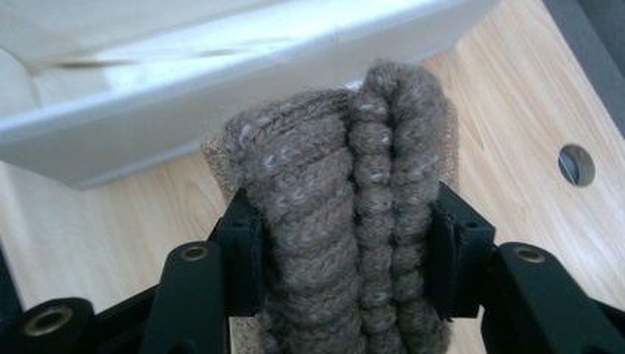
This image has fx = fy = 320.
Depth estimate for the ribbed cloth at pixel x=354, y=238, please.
approx. 8.4 cm
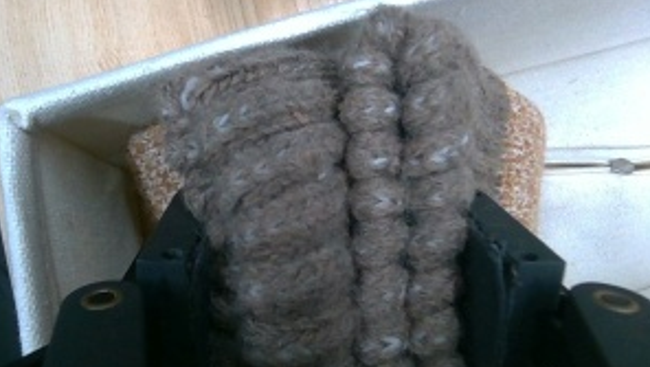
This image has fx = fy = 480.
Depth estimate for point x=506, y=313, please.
approx. 7.6 cm
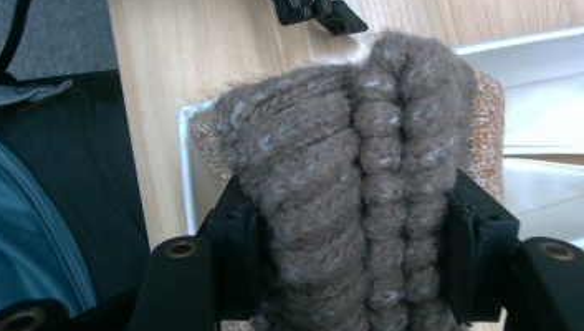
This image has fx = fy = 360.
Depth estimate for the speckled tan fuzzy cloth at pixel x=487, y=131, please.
approx. 12.7 cm
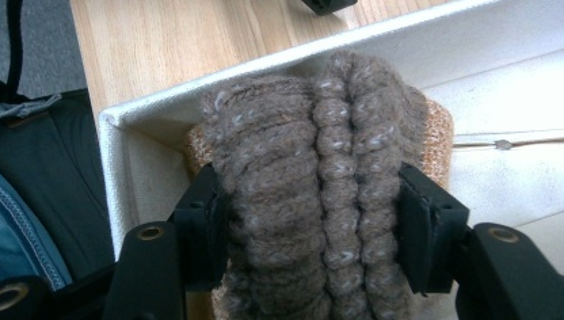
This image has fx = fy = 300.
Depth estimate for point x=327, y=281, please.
approx. 8.2 cm
